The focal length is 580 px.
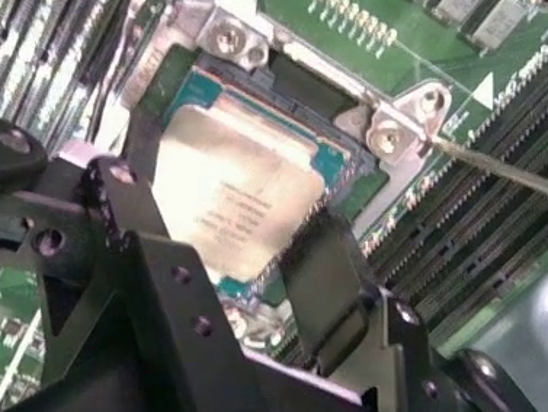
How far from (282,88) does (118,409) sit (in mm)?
94

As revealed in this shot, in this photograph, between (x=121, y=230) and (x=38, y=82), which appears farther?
(x=38, y=82)

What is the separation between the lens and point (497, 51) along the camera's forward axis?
145mm

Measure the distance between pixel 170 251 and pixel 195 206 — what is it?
0.199 ft

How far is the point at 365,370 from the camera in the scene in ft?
0.349

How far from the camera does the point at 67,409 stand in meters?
0.064

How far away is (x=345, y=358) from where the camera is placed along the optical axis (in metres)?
0.118

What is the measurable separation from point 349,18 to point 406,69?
0.062ft

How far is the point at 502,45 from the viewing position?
0.144 meters

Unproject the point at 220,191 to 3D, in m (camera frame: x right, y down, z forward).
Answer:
(-0.014, -0.004, 0.147)

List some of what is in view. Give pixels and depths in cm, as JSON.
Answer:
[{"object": "cpu", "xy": [244, 195], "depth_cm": 14.8}]

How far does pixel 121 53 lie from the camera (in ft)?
0.447

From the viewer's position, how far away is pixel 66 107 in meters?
0.141

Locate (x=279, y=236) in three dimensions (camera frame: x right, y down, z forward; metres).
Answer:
(0.001, 0.008, 0.155)

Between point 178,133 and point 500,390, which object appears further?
point 178,133

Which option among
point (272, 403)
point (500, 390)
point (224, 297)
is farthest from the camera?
point (224, 297)

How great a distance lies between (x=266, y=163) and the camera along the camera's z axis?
144 mm

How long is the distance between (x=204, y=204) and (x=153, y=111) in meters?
0.027
